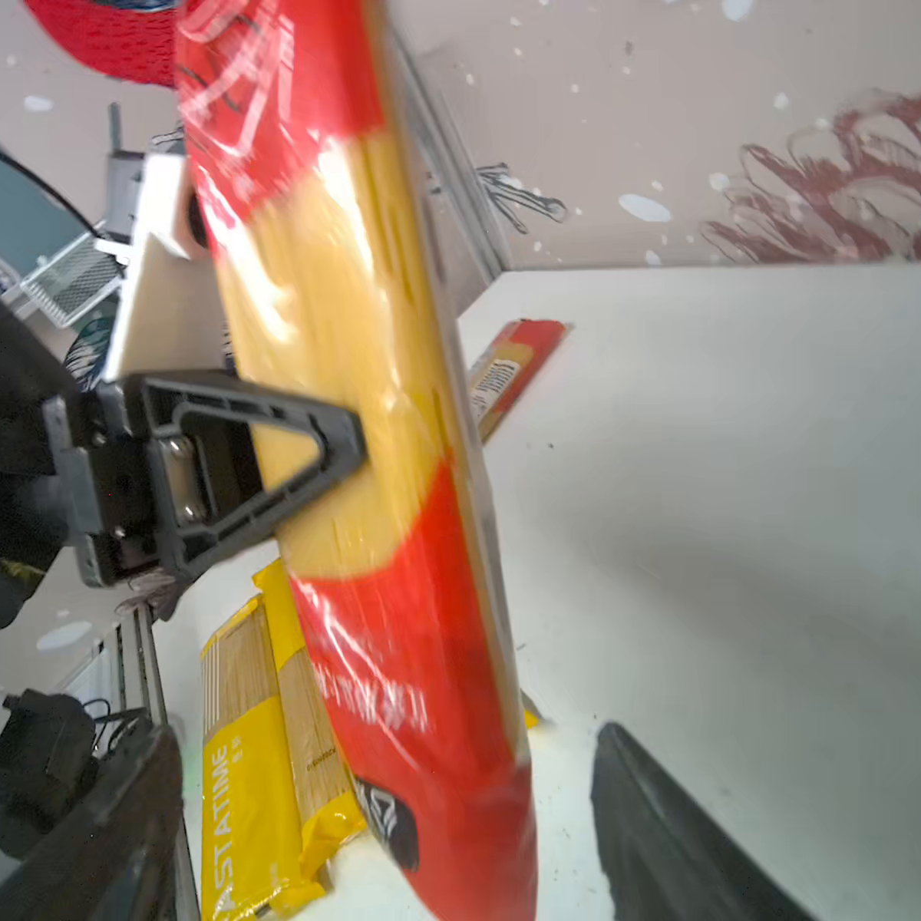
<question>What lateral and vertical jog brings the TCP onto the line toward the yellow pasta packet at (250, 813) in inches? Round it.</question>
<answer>Roughly 4 in to the left and 12 in down.</answer>
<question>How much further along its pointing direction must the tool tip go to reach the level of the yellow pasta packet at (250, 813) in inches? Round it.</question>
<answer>6 in more.</answer>
